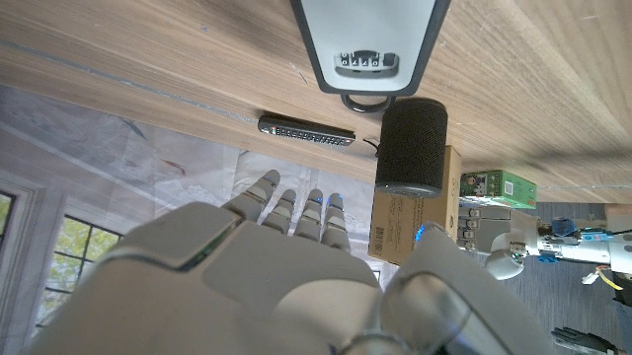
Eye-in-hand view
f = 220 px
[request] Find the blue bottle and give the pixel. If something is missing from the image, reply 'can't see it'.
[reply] can't see it
[request] Is a combination lock in the frame? Return a boolean.
[reply] True
